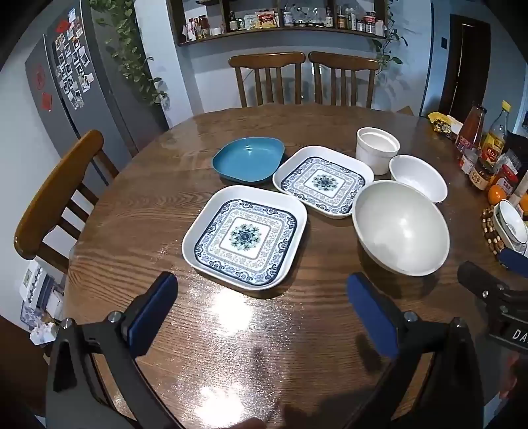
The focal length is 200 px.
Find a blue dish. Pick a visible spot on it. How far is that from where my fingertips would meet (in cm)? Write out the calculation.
Where the fingertips would meet: at (264, 268), depth ≈ 13.1 cm
Blue dish: at (250, 160), depth ≈ 37.1 cm
Forward = object depth − fingertip depth = 37.1 − 13.1 = 24.0 cm
Right of the fingertips ≈ -2.8 cm
Down from the fingertips ≈ -14.0 cm
Distance = √(forward² + right² + down²) = √(24.0² + (-2.8)² + (-14.0)²) = 27.9 cm
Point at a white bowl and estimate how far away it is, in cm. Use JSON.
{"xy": [402, 230], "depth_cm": 23.5}
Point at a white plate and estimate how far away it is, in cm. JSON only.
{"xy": [327, 179], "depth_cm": 32.3}
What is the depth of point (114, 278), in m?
0.239
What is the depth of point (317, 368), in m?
0.157
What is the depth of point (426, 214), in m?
0.210
